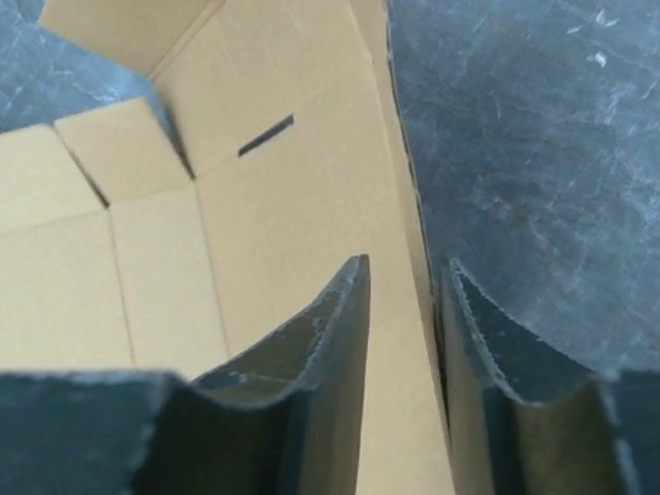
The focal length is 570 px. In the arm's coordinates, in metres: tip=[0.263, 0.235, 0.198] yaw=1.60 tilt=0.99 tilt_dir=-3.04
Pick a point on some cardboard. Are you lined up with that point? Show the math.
Cardboard: pixel (99, 256)
Spot straight below the gripper: (440, 265)
Offset right in the image ~ -0.205 m
Offset up in the image ~ 0.006 m
Image right, in the arm's axes = (cos(yaw), sin(yaw)) = (cos(1.60), sin(1.60)) = (-0.029, 1.000)
Image up, in the arm's axes = (-sin(yaw), cos(yaw)) = (-1.000, -0.029)
Move = offset right * image right + offset up * image up = -0.205 * (-0.029, 1.000) + 0.006 * (-1.000, -0.029) = (0.000, -0.205) m
Goal = tip + move = (0.263, 0.235) + (0.000, -0.205) = (0.263, 0.030) m
Length of the move = sqrt(0.000**2 + (-0.205)**2) = 0.205 m
Lined up (within 0.02 m)? 0.205 >= 0.02, so no
